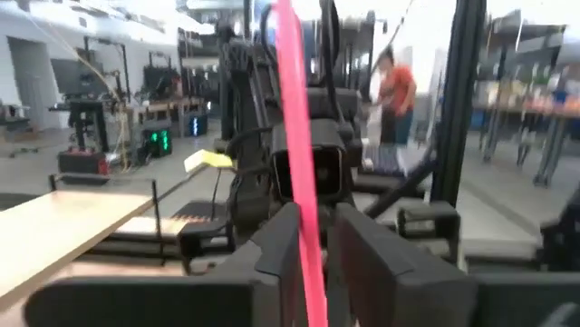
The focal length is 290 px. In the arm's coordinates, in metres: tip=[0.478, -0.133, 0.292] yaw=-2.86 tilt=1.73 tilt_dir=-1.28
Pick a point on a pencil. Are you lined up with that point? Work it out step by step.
Pencil: at (294, 127)
Where the gripper would land, going straight down: (315, 304)
Offset right in the picture ≈ -0.010 m
Offset up in the picture ≈ 0.002 m
Picture right, in the arm's axes = (cos(yaw), sin(yaw)) = (cos(-2.86), sin(-2.86)) = (-0.961, -0.278)
Picture up, in the arm's axes = (-sin(yaw), cos(yaw)) = (0.278, -0.961)
Move = offset right · picture right + offset up · picture up = -0.010 · (-0.961, -0.278) + 0.002 · (0.278, -0.961) = (0.010, 0.001) m
New position = tip + move = (0.478, -0.133) + (0.010, 0.001) = (0.488, -0.132) m
Length of the move = √(0.010² + 0.001²) = 0.010 m
Lined up (within 0.02 m)? 0.010 < 0.02, so yes
